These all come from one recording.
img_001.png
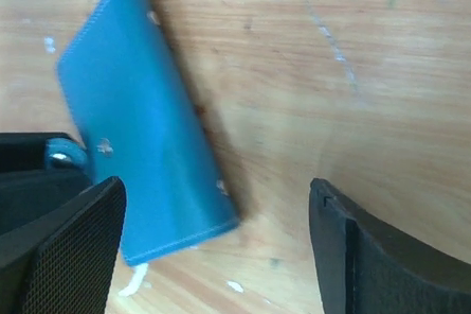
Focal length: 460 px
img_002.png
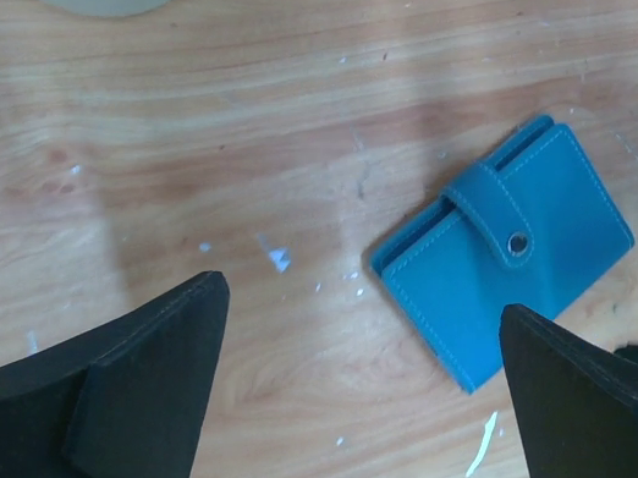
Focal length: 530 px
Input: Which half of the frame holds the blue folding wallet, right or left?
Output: right
